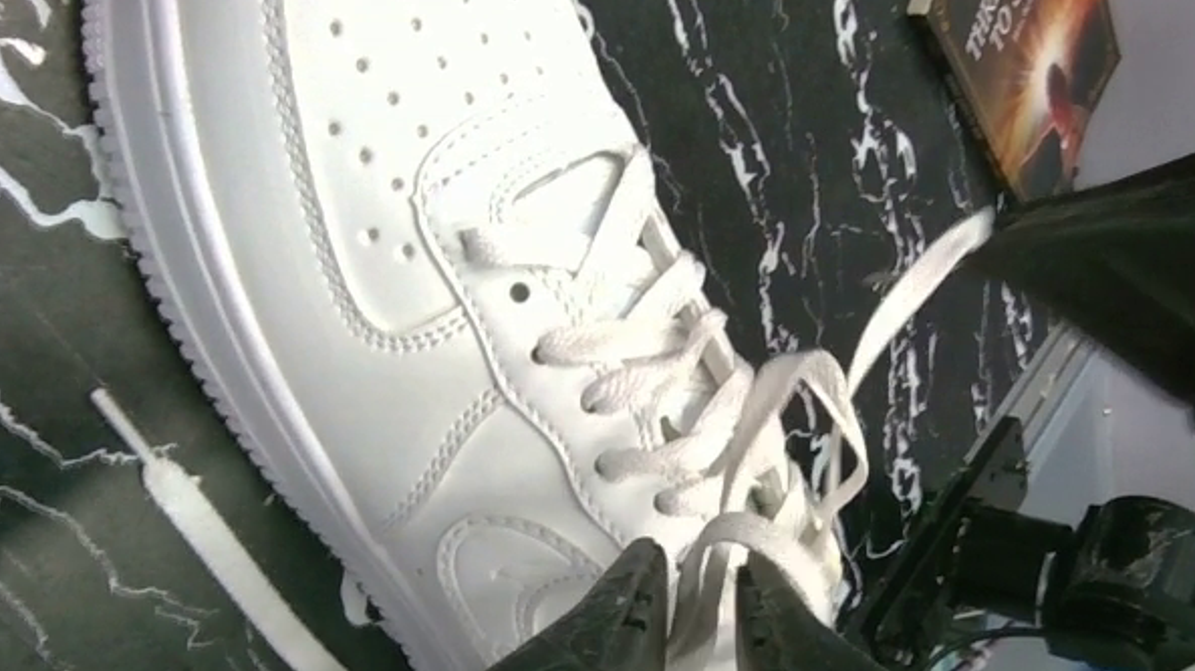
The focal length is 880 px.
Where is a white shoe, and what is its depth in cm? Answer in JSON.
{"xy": [426, 281], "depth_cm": 17.0}
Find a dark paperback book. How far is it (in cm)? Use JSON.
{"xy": [1012, 17], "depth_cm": 45.5}
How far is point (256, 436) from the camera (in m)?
0.193
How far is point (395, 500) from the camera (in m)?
0.191
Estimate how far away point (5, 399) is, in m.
0.167
